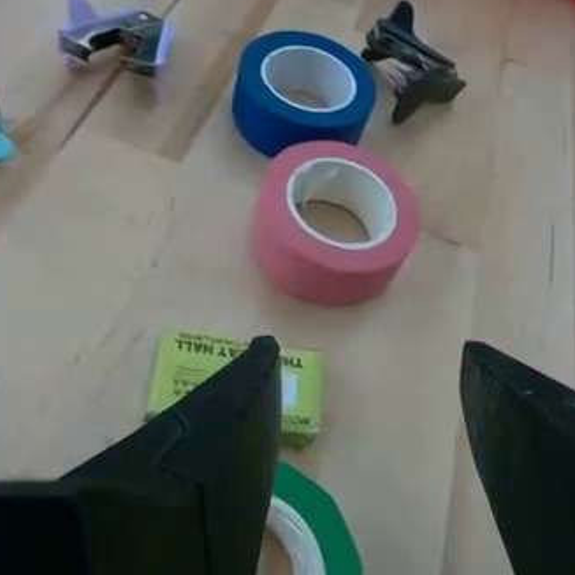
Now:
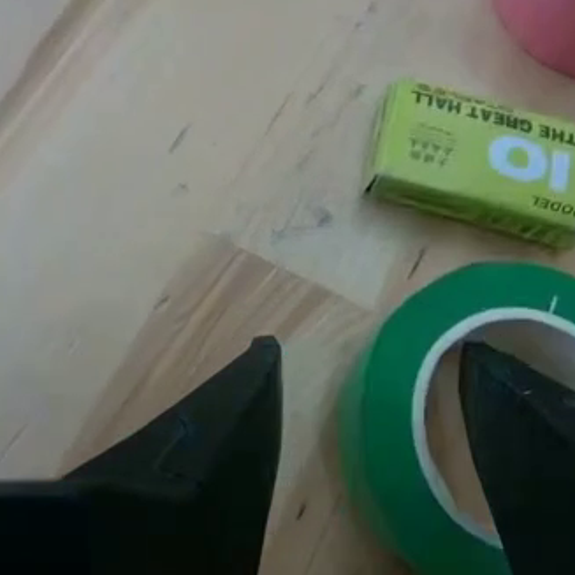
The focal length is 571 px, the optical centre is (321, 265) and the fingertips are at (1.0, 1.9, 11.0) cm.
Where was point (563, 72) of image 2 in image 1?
[305, 300]
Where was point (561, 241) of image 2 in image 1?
[300, 441]
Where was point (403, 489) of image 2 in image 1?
out of view
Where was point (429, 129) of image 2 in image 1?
[188, 370]
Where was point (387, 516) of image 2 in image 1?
out of view
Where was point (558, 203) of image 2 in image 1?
[288, 416]
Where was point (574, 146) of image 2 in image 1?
[300, 368]
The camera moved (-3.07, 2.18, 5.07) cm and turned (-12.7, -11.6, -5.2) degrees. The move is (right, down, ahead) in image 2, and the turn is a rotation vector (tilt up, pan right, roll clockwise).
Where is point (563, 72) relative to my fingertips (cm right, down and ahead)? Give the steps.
Same point in image 1: (305, 300)
Lens distortion: small
With the camera's turn undone = (305, 300) rotated by (12.7, 11.6, 5.2) degrees = (425, 176)
Shift in x = 425 - 563 = -138 px
Pixels from centre = 425 - 321 = 104 px
Depth = (focal length * move right - pixels from centre * move ahead) / shift = (571 * (-3.07) - 104 * 5.07) / (-138) = (-1752.97 - 527.28) / (-138) = -2280.25 / (-138) = 16.5 cm
Right of the camera = (x - centre x) * depth / focal length = (563 - 321) * 16.5 / 571 = 7.0 cm
Down from the camera = (y - centre y) * depth / focal length = (72 - 265) * 16.5 / 571 = -5.6 cm
Offset = (right, down, depth) - fingertips = (7.0, -5.6, 16.5) - (1.0, 1.9, 11.0) = (6.0, -7.5, 5.5) cm
Would closing now pinch that exact spot? no
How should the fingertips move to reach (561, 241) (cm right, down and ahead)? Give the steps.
Same point in image 1: (300, 441)
Lens distortion: small
With the camera's turn undone = (300, 441) rotated by (12.7, 11.6, 5.2) degrees = (405, 313)
Shift in x = 405 - 561 = -156 px
Pixels from centre = 405 - 321 = 84 px
Depth = (focal length * move right - pixels from centre * move ahead) / shift = (571 * (-3.07) - 84 * 5.07) / (-156) = (-1752.97 - 425.88) / (-156) = -2178.85 / (-156) = 14.0 cm
Right of the camera = (x - centre x) * depth / focal length = (561 - 321) * 14.0 / 571 = 5.9 cm
Down from the camera = (y - centre y) * depth / focal length = (241 - 265) * 14.0 / 571 = -0.6 cm
Offset = (right, down, depth) - fingertips = (5.9, -0.6, 14.0) - (1.0, 1.9, 11.0) = (4.9, -2.5, 3.0) cm
Would closing now pinch that exact spot? no
